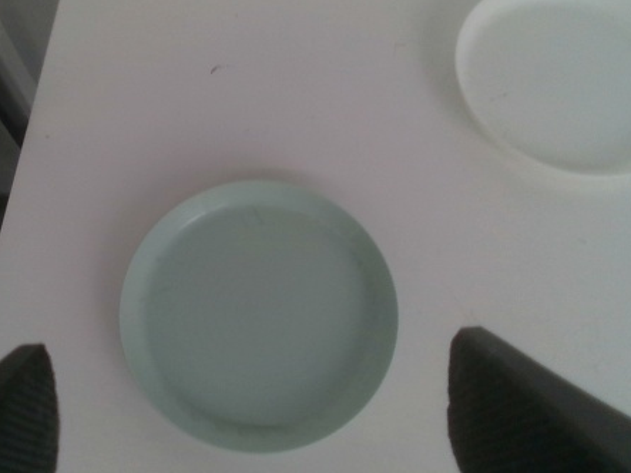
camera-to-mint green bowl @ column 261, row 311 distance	45 centimetres
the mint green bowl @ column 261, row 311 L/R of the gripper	right
